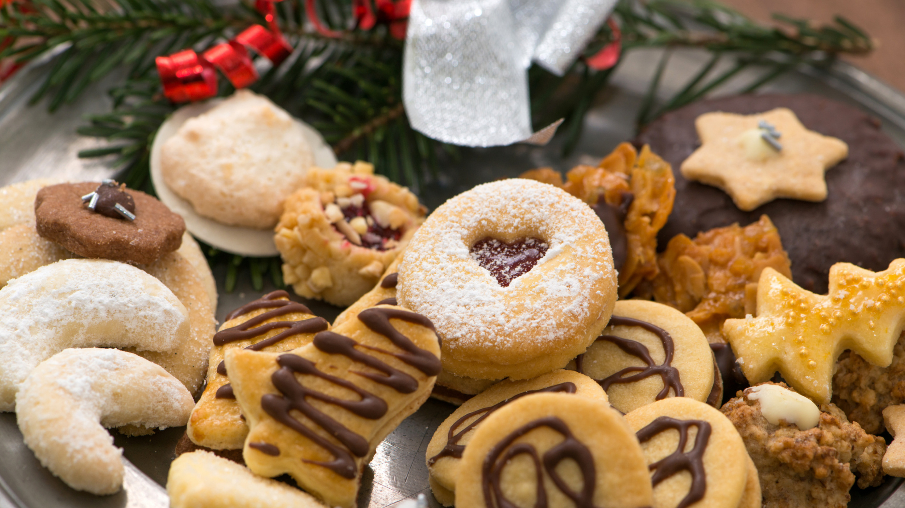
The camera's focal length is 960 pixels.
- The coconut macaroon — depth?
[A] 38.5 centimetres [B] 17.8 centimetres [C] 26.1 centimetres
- C
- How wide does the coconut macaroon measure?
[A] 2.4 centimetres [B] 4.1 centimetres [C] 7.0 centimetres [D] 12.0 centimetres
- B
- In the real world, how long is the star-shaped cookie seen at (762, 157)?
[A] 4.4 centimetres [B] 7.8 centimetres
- A
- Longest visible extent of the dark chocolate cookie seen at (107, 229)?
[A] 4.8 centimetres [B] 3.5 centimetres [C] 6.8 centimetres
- B
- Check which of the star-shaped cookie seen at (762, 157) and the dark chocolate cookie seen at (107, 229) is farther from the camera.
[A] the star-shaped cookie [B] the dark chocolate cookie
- A
